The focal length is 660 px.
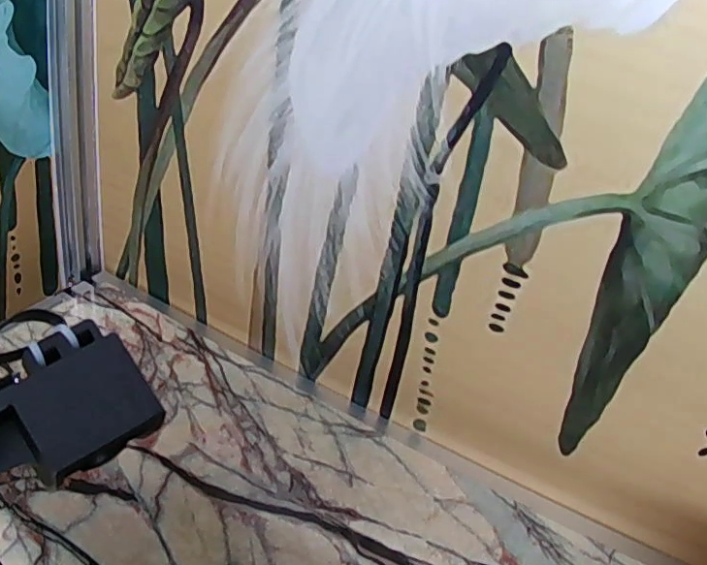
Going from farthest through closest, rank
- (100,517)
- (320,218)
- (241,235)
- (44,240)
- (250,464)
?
(44,240) > (241,235) > (320,218) > (250,464) > (100,517)

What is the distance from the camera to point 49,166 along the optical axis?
60.3 centimetres

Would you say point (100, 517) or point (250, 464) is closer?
point (100, 517)

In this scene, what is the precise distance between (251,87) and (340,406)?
266mm

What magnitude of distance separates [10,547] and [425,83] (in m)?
0.409

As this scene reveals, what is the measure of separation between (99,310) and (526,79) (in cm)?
43.4

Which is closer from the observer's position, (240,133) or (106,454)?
(106,454)

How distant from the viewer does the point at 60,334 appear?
0.637 feet

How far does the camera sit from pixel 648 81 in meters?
0.344

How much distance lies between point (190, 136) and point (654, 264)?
38.8 cm

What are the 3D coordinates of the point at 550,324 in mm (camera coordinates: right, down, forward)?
(139, 29, 438)

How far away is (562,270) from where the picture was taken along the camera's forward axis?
0.420 metres

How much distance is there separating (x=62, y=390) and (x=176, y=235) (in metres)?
0.434

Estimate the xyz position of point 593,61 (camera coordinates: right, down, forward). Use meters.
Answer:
(0.151, -0.130, 0.357)

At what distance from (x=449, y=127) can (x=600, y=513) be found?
0.318m

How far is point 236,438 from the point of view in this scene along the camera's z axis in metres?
0.478

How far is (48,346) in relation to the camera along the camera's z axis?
0.630 ft

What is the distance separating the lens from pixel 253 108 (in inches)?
19.57

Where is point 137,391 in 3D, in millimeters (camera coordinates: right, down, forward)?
(-64, 33, 187)

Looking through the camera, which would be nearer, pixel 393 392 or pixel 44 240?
pixel 393 392

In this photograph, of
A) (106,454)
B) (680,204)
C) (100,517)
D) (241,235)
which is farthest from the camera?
(241,235)

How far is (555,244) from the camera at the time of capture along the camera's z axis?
41.6cm

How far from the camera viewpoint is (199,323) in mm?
615
